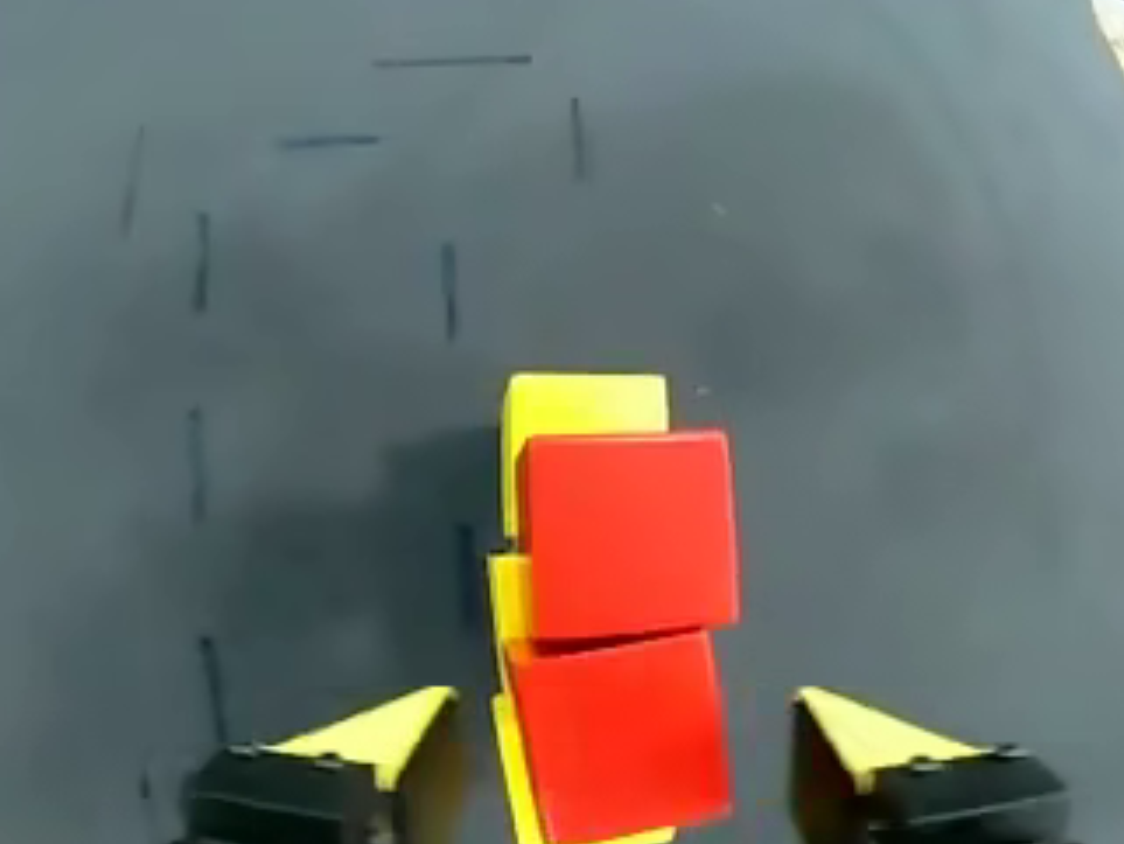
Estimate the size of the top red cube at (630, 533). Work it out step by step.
Real span ~ 3.2 cm
Opposite edges: (522, 540), (732, 528)
Span in the image = sqrt((732 - 522)**2 + (540 - 528)**2) = 210 px
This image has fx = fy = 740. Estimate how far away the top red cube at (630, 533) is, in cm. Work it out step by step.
Distance from the camera = focal length * real span / span in the image = 740 * 3.2 / 210 = 11.3 cm
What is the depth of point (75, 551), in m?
0.186
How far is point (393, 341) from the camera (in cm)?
22.2
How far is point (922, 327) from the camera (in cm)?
26.6
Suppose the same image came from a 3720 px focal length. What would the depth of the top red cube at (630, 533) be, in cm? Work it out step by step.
Distance from the camera = focal length * real span / span in the image = 3720 * 3.2 / 210 = 56.7 cm
